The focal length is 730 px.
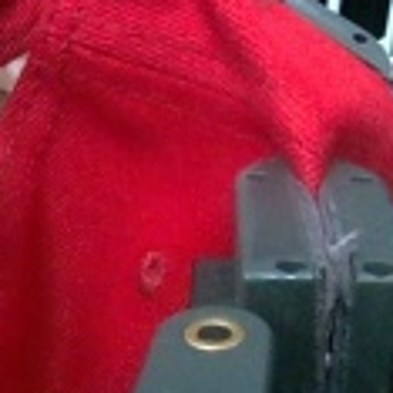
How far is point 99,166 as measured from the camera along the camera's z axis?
119 millimetres

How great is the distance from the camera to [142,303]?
12.6 centimetres

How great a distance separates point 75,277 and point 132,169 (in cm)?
2.1

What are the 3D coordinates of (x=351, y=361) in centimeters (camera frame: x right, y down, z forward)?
(1.7, 1.8, 8.0)

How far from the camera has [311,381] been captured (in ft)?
0.26

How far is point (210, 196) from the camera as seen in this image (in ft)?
0.40

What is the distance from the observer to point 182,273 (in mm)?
125

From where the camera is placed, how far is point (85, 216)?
0.12 m

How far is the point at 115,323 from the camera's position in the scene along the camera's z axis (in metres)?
0.13

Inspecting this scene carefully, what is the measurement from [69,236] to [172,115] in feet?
0.09

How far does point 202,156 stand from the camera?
119 mm

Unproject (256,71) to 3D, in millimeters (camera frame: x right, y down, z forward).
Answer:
(9, -19, 109)

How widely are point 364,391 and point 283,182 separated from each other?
0.110 ft
